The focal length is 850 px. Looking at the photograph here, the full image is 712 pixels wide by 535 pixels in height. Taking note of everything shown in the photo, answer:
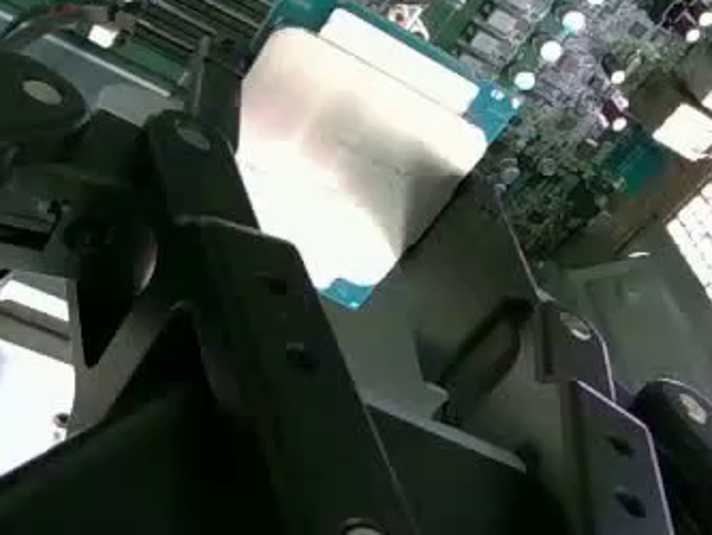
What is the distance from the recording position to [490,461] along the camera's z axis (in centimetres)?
9.5

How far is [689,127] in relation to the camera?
32.5 centimetres

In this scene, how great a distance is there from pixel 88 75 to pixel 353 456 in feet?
0.842

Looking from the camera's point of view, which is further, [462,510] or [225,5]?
[225,5]

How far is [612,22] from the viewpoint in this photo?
325 mm

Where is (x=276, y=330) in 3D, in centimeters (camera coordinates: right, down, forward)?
(-0.8, 0.6, 8.2)

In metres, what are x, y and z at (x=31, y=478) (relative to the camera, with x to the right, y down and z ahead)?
(-0.026, 0.017, 0.066)

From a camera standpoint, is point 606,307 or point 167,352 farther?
point 606,307

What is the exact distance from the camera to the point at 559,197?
37.4 cm

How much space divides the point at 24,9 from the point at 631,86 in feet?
0.776

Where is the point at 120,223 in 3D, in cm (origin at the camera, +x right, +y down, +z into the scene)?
(-3.1, -0.6, 11.0)

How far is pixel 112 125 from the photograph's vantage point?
0.114 metres

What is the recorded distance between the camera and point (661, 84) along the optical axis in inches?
13.11

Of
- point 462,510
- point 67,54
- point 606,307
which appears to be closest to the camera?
point 462,510

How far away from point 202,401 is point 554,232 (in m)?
0.322

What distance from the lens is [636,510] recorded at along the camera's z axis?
0.090 m

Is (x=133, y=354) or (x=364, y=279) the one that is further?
(x=364, y=279)

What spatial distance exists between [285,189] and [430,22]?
189mm

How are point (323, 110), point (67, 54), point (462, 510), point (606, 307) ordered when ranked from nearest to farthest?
point (462, 510), point (323, 110), point (67, 54), point (606, 307)

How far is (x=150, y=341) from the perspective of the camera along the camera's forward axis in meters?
0.093

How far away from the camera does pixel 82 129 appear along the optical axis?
4.22 inches

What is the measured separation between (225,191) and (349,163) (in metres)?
0.050

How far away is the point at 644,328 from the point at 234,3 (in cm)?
18.7
